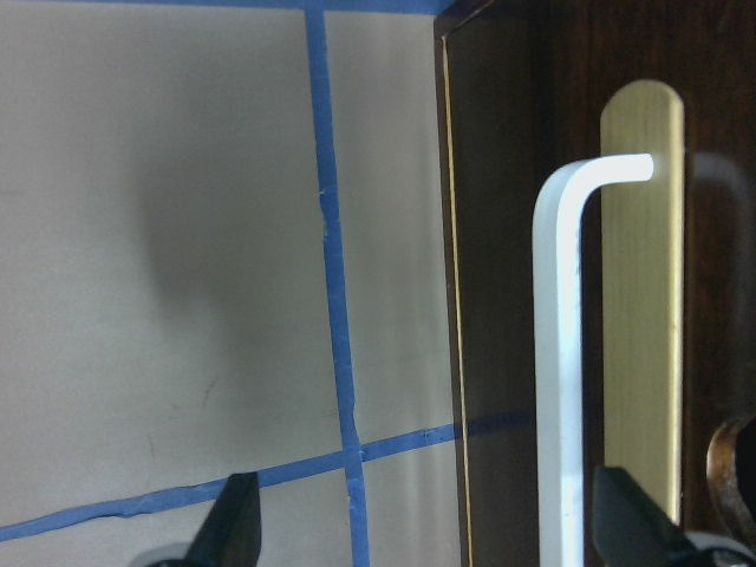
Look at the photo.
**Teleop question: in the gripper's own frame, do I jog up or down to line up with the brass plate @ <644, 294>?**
To aim directly at the brass plate @ <644, 294>, the end effector must shift, in its own frame, up.

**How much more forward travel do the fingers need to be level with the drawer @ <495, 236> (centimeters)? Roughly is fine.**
It's 11 cm.

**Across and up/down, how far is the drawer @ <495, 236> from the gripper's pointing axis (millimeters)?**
The sideways and vertical offset from the gripper's axis to the drawer @ <495, 236> is 40 mm to the right and 69 mm up.

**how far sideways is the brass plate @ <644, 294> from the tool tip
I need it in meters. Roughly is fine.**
For the brass plate @ <644, 294>: 0.06 m to the right.

